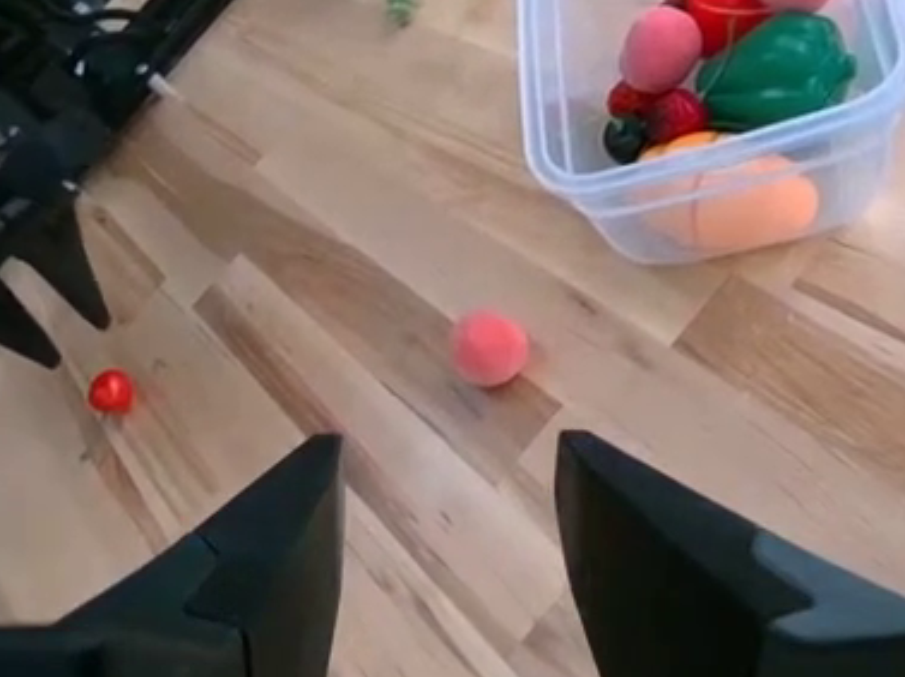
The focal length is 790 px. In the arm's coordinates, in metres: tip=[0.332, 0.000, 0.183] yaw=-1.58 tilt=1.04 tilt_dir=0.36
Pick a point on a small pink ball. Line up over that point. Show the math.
Small pink ball: pixel (493, 344)
Spot straight below the gripper: (743, 669)
Offset right in the image ≈ -0.065 m
Offset up in the image ≈ 0.129 m
Image right, in the arm's axes = (cos(yaw), sin(yaw)) = (cos(-1.58), sin(-1.58)) = (-0.009, -1.000)
Image up, in the arm's axes = (-sin(yaw), cos(yaw)) = (1.000, -0.009)
Move = offset right × image right + offset up × image up = -0.065 × (-0.009, -1.000) + 0.129 × (1.000, -0.009) = (0.130, 0.064) m
Goal = tip + move = (0.332, 0.000) + (0.130, 0.064) = (0.462, 0.064) m
Length of the move = √(0.130² + 0.064²) = 0.145 m
Lined up to begin with (within 0.02 m)? 0.145 ≥ 0.02, so no
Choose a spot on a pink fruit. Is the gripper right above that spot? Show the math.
Pink fruit: pixel (663, 49)
Spot straight below the gripper: (743, 669)
Offset right in the image ≈ 0.031 m (measured in the arm's xy plane; from this camera angle, the point appears left of the landing spot)
Offset up in the image ≈ 0.226 m
Image right, in the arm's axes = (cos(yaw), sin(yaw)) = (cos(-1.58), sin(-1.58)) = (-0.009, -1.000)
Image up, in the arm's axes = (-sin(yaw), cos(yaw)) = (1.000, -0.009)
Move = offset right × image right + offset up × image up = 0.031 × (-0.009, -1.000) + 0.226 × (1.000, -0.009) = (0.226, -0.033) m
Goal = tip + move = (0.332, 0.000) + (0.226, -0.033) = (0.558, -0.033) m
Length of the move = √(0.226² + (-0.033)²) = 0.228 m
Lined up (within 0.02 m)? 0.228 ≥ 0.02, so no
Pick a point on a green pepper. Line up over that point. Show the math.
Green pepper: pixel (781, 75)
Spot straight below the gripper: (743, 669)
Offset right in the image ≈ 0.067 m
Offset up in the image ≈ 0.191 m
Image right, in the arm's axes = (cos(yaw), sin(yaw)) = (cos(-1.58), sin(-1.58)) = (-0.009, -1.000)
Image up, in the arm's axes = (-sin(yaw), cos(yaw)) = (1.000, -0.009)
Move = offset right × image right + offset up × image up = 0.067 × (-0.009, -1.000) + 0.191 × (1.000, -0.009) = (0.190, -0.069) m
Goal = tip + move = (0.332, 0.000) + (0.190, -0.069) = (0.522, -0.069) m
Length of the move = √(0.190² + (-0.069)²) = 0.202 m
Lined up to begin with (within 0.02 m)? 0.202 ≥ 0.02, so no
